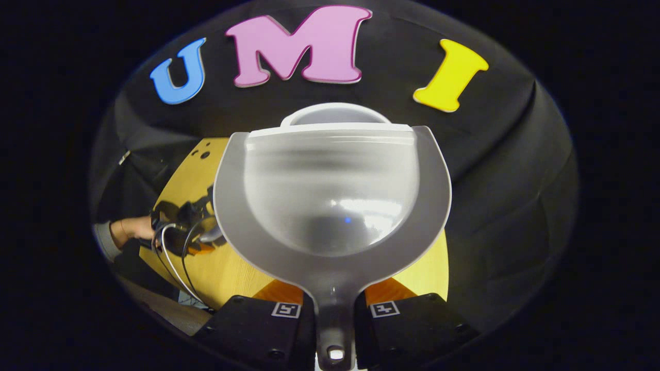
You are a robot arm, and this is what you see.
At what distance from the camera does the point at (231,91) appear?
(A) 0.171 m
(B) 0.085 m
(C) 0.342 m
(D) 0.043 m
(C) 0.342 m
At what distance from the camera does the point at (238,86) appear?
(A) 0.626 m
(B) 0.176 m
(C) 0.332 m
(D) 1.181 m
(C) 0.332 m
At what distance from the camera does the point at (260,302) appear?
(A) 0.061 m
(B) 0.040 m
(A) 0.061 m
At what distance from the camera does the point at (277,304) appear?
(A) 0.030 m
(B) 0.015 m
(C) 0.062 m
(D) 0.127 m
(C) 0.062 m
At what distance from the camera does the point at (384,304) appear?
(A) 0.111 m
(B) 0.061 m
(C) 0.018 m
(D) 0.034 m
(B) 0.061 m
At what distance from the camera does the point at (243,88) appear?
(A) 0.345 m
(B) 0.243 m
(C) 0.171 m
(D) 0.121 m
(A) 0.345 m
